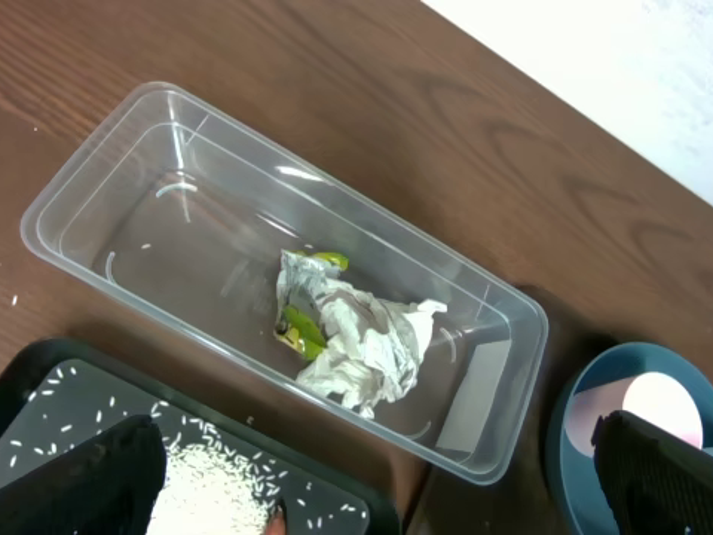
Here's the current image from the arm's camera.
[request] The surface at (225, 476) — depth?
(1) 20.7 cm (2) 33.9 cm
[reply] (2) 33.9 cm
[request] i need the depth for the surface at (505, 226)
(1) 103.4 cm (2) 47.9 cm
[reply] (2) 47.9 cm
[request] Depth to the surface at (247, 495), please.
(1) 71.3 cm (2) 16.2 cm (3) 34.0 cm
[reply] (3) 34.0 cm
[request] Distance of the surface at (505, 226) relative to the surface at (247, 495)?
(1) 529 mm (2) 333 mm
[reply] (2) 333 mm
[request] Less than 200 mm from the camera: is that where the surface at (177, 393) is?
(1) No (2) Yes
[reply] (1) No
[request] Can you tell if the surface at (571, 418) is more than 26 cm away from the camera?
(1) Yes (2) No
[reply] (1) Yes
